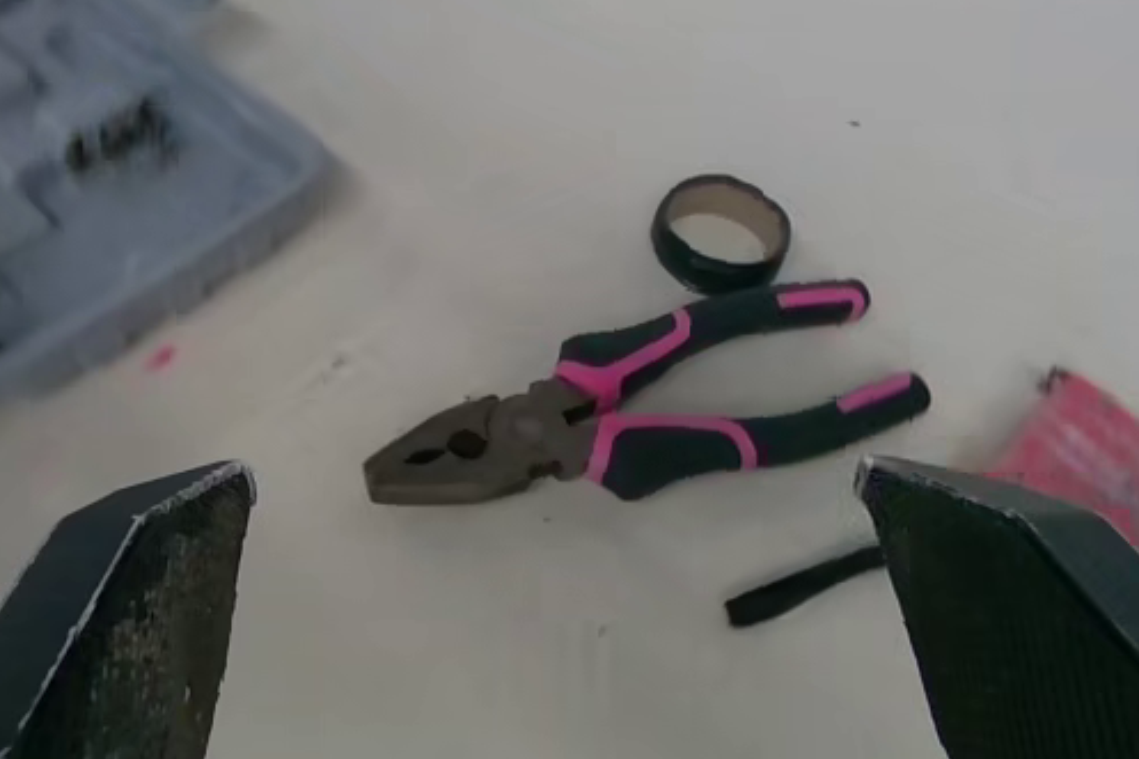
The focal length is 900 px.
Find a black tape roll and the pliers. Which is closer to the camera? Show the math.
Black tape roll: pixel (723, 196), depth ≈ 29.4 cm
Pliers: pixel (482, 448), depth ≈ 23.1 cm
Comparison: 23.1 < 29.4
Closer: pliers
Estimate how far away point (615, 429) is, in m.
0.23
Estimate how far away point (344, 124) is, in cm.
31.3
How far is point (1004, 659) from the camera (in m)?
0.07
